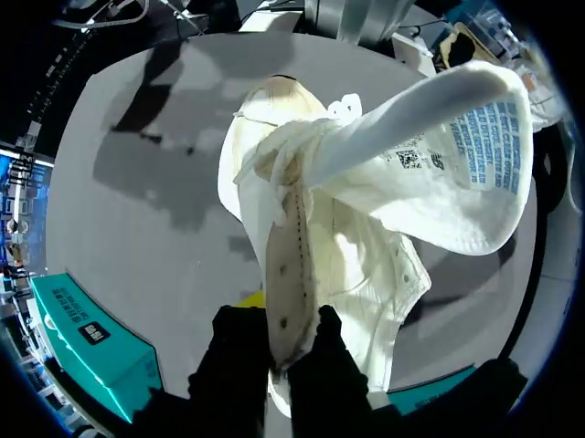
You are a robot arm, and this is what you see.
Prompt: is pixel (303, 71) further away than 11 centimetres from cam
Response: Yep.

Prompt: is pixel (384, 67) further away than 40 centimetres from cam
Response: Nope.

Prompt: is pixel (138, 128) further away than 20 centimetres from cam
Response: Yep.

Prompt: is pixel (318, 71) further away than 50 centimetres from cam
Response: Nope.

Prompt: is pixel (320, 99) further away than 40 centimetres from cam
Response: Nope.

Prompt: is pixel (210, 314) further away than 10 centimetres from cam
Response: Yep.

